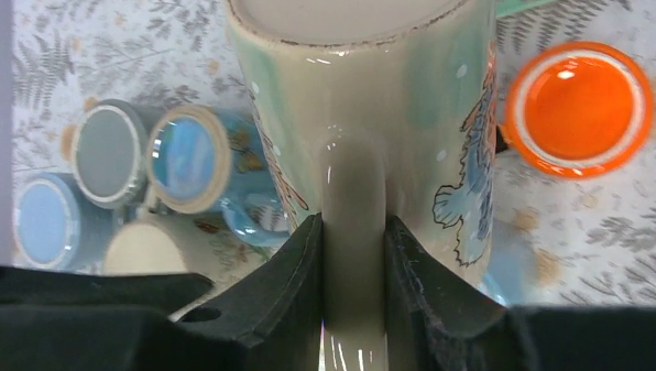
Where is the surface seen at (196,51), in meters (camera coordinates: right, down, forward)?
(-0.139, -0.143, 0.508)

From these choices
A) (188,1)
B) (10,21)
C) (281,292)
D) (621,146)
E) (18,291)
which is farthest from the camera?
(10,21)

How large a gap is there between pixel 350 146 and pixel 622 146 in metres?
0.21

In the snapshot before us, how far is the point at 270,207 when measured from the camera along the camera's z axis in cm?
40.3

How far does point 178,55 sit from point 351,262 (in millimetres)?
456

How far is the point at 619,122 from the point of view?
0.26 metres

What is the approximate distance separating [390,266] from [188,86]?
447mm

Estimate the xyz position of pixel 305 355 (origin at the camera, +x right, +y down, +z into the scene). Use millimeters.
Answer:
(-5, 36, 102)

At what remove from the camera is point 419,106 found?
0.12 metres

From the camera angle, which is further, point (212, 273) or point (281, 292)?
point (212, 273)

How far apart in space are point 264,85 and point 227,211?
0.27 metres

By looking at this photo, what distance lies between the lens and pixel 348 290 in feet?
0.42

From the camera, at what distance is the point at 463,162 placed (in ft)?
0.47

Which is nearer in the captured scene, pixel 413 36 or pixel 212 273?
pixel 413 36

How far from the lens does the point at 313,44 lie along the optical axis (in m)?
0.10

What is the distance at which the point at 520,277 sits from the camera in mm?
366

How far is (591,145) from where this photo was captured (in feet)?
0.88

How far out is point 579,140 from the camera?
27.1cm

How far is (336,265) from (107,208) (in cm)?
38.5

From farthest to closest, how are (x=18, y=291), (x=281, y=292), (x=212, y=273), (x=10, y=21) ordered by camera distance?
(x=10, y=21) → (x=212, y=273) → (x=18, y=291) → (x=281, y=292)

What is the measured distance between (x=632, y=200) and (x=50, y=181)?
1.710 feet

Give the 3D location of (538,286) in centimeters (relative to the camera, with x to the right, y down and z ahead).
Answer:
(16.3, 7.8, 36.1)

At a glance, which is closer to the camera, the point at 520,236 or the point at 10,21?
the point at 520,236
